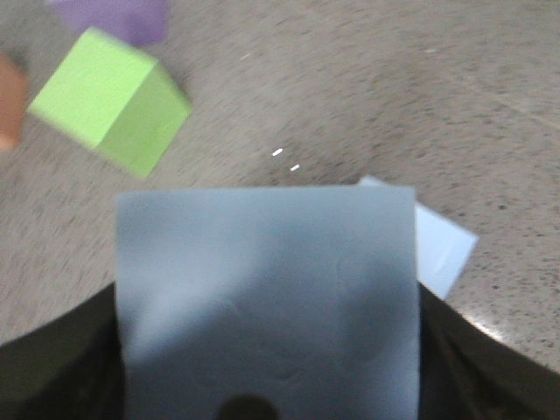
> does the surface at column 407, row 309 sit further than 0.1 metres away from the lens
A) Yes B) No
B)
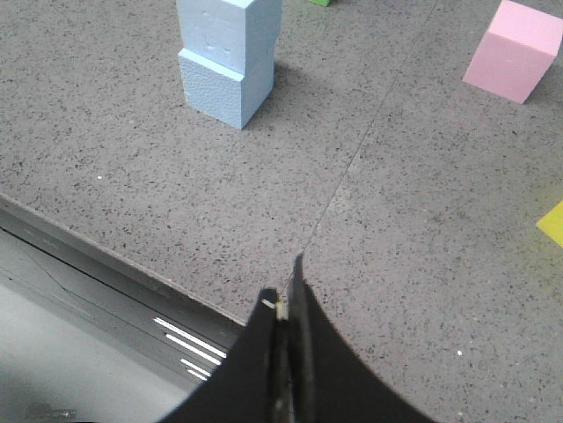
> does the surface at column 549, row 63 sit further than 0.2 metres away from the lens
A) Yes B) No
A)
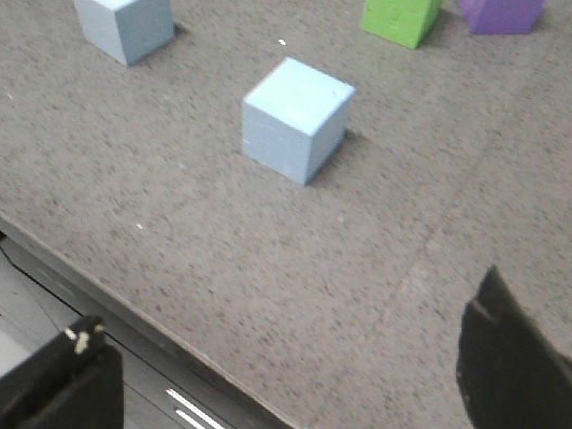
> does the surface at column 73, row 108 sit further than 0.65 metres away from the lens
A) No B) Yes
A)
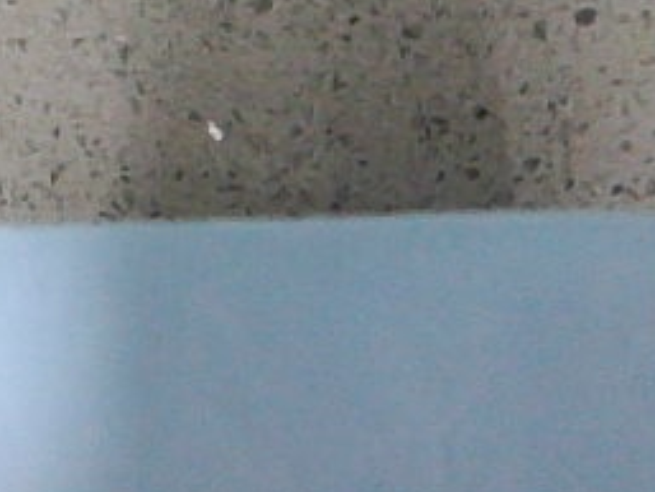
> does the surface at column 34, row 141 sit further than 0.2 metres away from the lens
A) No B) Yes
B)
